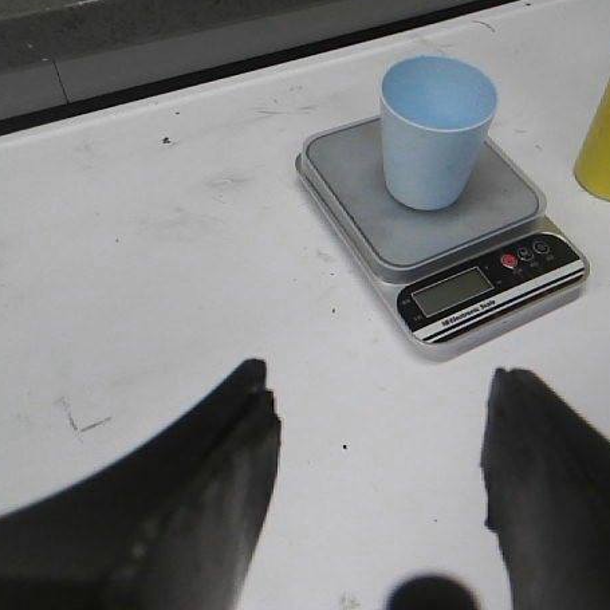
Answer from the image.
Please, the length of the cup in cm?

10.0

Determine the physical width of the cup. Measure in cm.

6.7

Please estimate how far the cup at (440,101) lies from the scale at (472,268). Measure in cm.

11.7

